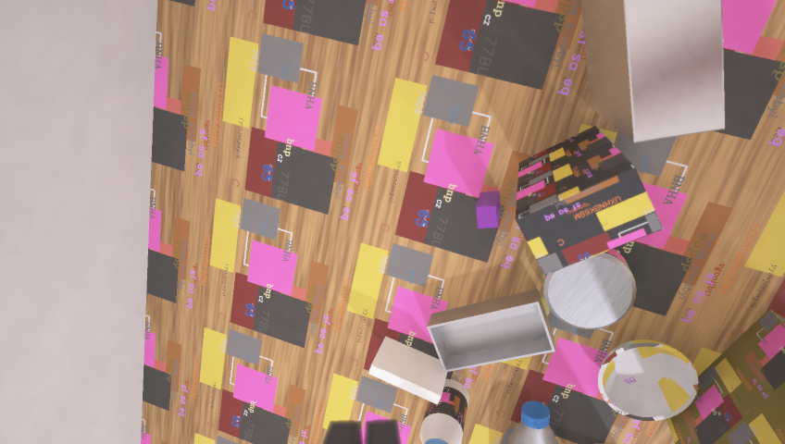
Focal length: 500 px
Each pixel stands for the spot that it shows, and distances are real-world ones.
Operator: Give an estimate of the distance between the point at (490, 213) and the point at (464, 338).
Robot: 17.7 centimetres
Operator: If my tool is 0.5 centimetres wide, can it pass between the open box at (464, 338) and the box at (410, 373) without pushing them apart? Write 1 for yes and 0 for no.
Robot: 1
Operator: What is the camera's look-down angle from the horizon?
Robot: 67 degrees
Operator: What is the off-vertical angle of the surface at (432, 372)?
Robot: 0 degrees
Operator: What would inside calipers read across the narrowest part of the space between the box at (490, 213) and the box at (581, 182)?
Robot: 3.0 centimetres
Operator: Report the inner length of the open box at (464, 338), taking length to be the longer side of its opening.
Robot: 11.7 centimetres
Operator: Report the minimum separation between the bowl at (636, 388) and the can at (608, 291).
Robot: 2.5 centimetres
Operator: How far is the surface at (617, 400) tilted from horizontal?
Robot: 67 degrees
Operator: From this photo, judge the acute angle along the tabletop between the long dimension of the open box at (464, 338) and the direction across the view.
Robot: 22 degrees
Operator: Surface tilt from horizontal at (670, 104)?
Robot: 0 degrees
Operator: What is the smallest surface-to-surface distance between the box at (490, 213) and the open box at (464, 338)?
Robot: 9.4 centimetres
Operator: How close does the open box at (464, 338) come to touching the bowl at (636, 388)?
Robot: 4.6 centimetres
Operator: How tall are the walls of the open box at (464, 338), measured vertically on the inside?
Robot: 2.8 centimetres
